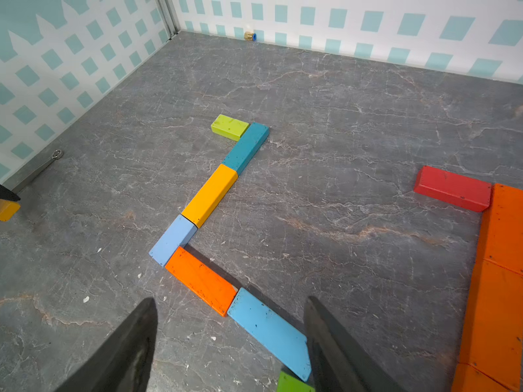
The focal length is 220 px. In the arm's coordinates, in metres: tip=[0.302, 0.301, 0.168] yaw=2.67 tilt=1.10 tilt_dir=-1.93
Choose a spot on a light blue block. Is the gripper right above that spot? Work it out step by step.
Light blue block: pixel (268, 331)
Where the gripper would land: (261, 339)
Offset right in the picture: about 0.008 m
Offset up in the picture: about 0.006 m
Picture right, in the arm's axes = (cos(yaw), sin(yaw)) = (cos(2.67), sin(2.67)) = (-0.891, 0.454)
Picture up, in the arm's axes = (-sin(yaw), cos(yaw)) = (-0.454, -0.891)
Move = offset right * picture right + offset up * picture up = 0.008 * (-0.891, 0.454) + 0.006 * (-0.454, -0.891) = (-0.010, -0.002) m
Goal = tip + move = (0.302, 0.301) + (-0.010, -0.002) = (0.292, 0.299) m
Distance to move = sqrt((-0.010)^2 + (-0.002)^2) = 0.010 m
Lined up (within 0.02 m)? 0.010 < 0.02, so yes
